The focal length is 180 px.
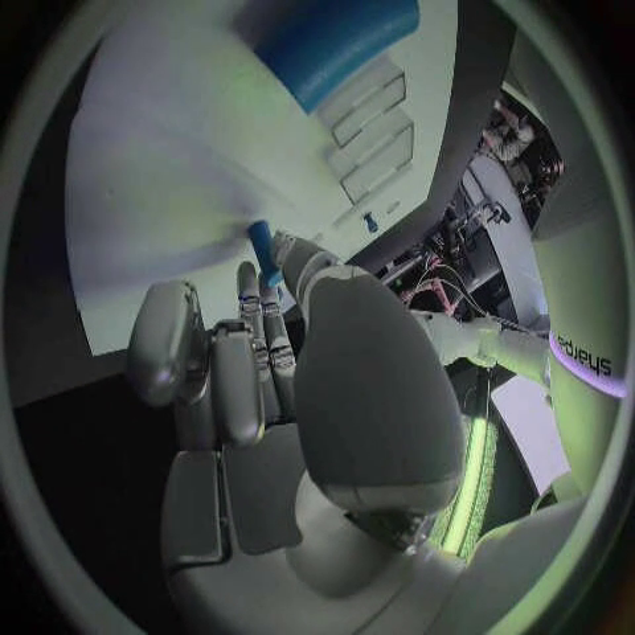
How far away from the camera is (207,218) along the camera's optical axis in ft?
0.324

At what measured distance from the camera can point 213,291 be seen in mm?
175

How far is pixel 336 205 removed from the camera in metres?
0.175

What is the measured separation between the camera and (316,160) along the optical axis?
112 mm

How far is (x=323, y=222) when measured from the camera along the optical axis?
0.191 m

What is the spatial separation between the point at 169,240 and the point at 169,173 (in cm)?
4.0

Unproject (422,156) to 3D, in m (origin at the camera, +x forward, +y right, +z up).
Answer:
(0.151, 0.126, 0.147)

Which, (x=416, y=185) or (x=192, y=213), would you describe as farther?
(x=416, y=185)

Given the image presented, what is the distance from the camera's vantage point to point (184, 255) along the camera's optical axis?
0.358ft

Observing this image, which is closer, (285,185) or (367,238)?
(285,185)

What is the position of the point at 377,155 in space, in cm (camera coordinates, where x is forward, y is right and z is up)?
(10.9, 4.9, 9.8)

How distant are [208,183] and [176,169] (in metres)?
0.021

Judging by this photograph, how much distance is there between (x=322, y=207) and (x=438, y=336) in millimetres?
364

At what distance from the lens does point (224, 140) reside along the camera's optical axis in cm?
6.8

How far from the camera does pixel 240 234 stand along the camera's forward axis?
0.429 feet

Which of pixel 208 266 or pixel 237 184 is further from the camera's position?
pixel 208 266

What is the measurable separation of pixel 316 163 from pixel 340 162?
18 millimetres
